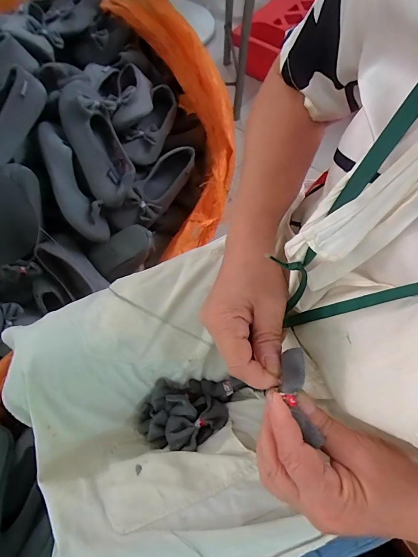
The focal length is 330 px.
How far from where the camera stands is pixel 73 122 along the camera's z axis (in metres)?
0.630

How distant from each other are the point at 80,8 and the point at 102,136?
0.447 metres

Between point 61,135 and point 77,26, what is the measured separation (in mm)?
434

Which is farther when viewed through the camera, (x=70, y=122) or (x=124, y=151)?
(x=124, y=151)

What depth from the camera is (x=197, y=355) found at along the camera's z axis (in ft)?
1.219

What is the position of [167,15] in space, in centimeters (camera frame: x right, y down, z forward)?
(-9.9, -62.1, 78.9)

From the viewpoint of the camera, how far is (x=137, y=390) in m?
0.392

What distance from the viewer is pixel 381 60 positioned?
19.9cm

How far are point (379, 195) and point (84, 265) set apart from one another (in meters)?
0.570

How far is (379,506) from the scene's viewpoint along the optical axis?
208 millimetres

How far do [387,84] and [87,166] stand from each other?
21.94 inches

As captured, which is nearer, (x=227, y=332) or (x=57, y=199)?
(x=227, y=332)

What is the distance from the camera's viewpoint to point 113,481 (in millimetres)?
340

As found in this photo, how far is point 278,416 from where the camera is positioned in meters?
0.238

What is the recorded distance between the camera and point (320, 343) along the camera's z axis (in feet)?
0.930

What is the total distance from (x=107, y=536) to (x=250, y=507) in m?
0.125

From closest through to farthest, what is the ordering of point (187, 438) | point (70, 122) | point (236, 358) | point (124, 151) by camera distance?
point (236, 358), point (187, 438), point (70, 122), point (124, 151)

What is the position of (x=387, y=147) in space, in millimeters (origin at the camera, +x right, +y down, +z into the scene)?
(90, -66, 169)

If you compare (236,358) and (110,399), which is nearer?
(236,358)

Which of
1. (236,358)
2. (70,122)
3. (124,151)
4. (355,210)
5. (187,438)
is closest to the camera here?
(355,210)

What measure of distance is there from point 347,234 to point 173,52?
2.682ft

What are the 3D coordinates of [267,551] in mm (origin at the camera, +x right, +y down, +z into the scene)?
(50, 232, 283)

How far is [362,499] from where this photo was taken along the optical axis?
209mm
